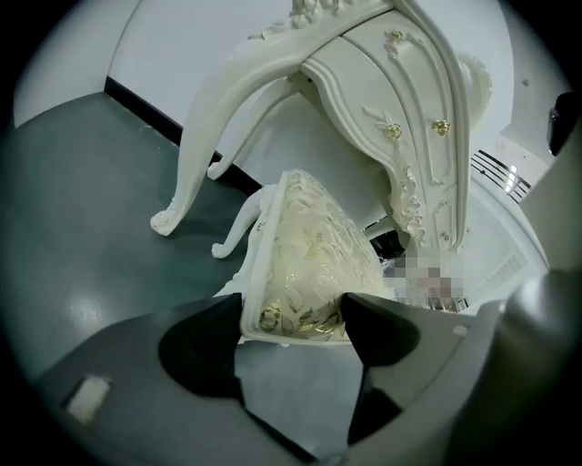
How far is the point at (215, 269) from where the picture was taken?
0.45 meters from the camera.
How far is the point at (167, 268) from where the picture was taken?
0.33 meters from the camera.
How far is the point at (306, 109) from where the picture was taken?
0.45 meters from the camera.
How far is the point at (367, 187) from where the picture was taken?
0.70 meters from the camera.
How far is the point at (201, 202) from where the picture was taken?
0.54 meters from the camera.
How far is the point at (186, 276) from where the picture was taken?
0.37 meters from the camera.
